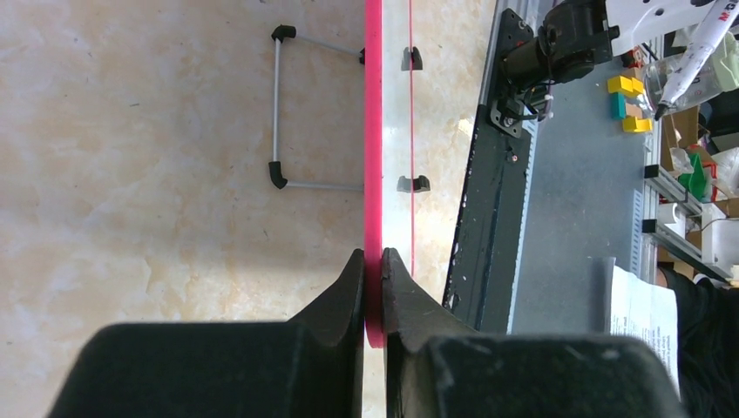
Prompt: Give the lateral move that would center the gripper on the marker at pixel (715, 26). Round it.
Response: Right 14 centimeters.

Prompt: What forward advance puts the fingertips level with the marker at pixel (715, 26)? Round it.
Response: 8 centimeters.

